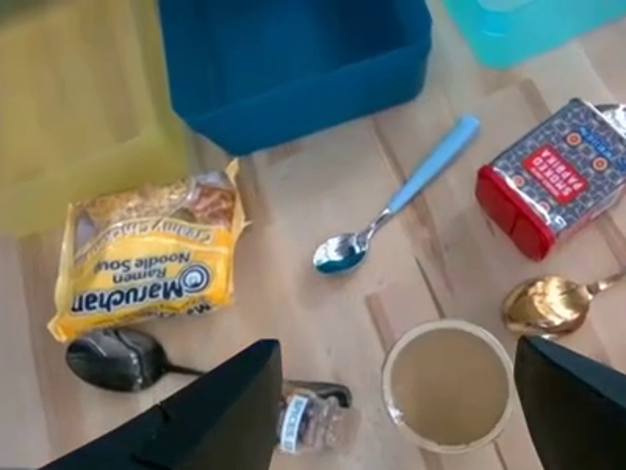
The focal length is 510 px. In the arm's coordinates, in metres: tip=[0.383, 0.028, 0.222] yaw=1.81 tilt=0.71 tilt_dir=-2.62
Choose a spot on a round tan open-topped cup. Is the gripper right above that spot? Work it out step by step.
Round tan open-topped cup: at (446, 384)
Where the gripper would land: (452, 406)
Gap right in the image ≈ -0.002 m
Gap up in the image ≈ 0.010 m
Image right, in the arm's axes = (cos(yaw), sin(yaw)) = (cos(1.81), sin(1.81)) = (-0.237, 0.972)
Image up, in the arm's axes = (-sin(yaw), cos(yaw)) = (-0.972, -0.237)
Move = gap right × image right + gap up × image up = -0.002 × (-0.237, 0.972) + 0.010 × (-0.972, -0.237) = (-0.009, -0.004) m
Goal = tip + move = (0.383, 0.028) + (-0.009, -0.004) = (0.374, 0.024) m
Length of the move = √((-0.009)² + (-0.004)²) = 0.010 m
Lined up (within 0.02 m)? 0.010 < 0.02, so yes
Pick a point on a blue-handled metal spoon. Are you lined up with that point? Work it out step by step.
Blue-handled metal spoon: at (432, 165)
Where the gripper would land: (452, 406)
Gap right in the image ≈ -0.010 m
Gap up in the image ≈ 0.173 m
Image right, in the arm's axes = (cos(yaw), sin(yaw)) = (cos(1.81), sin(1.81)) = (-0.237, 0.972)
Image up, in the arm's axes = (-sin(yaw), cos(yaw)) = (-0.972, -0.237)
Move = gap right × image right + gap up × image up = -0.010 × (-0.237, 0.972) + 0.173 × (-0.972, -0.237) = (-0.166, -0.051) m
Goal = tip + move = (0.383, 0.028) + (-0.166, -0.051) = (0.217, -0.023) m
Length of the move = √((-0.166)² + (-0.051)²) = 0.174 m
Lined up (within 0.02 m)? 0.174 ≥ 0.02, so no
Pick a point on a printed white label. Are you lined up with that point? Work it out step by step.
Printed white label: at (293, 423)
Where the gripper would land: (452, 406)
Gap right in the image ≈ -0.098 m
Gap up in the image ≈ -0.004 m
Image right, in the arm's axes = (cos(yaw), sin(yaw)) = (cos(1.81), sin(1.81)) = (-0.237, 0.972)
Image up, in the arm's axes = (-sin(yaw), cos(yaw)) = (-0.972, -0.237)
Move = gap right × image right + gap up × image up = -0.098 × (-0.237, 0.972) + (-0.004) × (-0.972, -0.237) = (0.027, -0.094) m
Goal = tip + move = (0.383, 0.028) + (0.027, -0.094) = (0.410, -0.066) m
Length of the move = √(0.027² + (-0.094)²) = 0.098 m
Lined up (within 0.02 m)? 0.098 ≥ 0.02, so no
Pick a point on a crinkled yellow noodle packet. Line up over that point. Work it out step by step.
Crinkled yellow noodle packet: at (151, 249)
Where the gripper would land: (452, 406)
Gap right in the image ≈ -0.200 m
Gap up in the image ≈ 0.110 m
Image right, in the arm's axes = (cos(yaw), sin(yaw)) = (cos(1.81), sin(1.81)) = (-0.237, 0.972)
Image up, in the arm's axes = (-sin(yaw), cos(yaw)) = (-0.972, -0.237)
Move = gap right × image right + gap up × image up = -0.200 × (-0.237, 0.972) + 0.110 × (-0.972, -0.237) = (-0.060, -0.220) m
Goal = tip + move = (0.383, 0.028) + (-0.060, -0.220) = (0.323, -0.192) m
Length of the move = √((-0.060)² + (-0.220)²) = 0.228 m
Lined up already (within 0.02 m)? 0.228 ≥ 0.02, so no
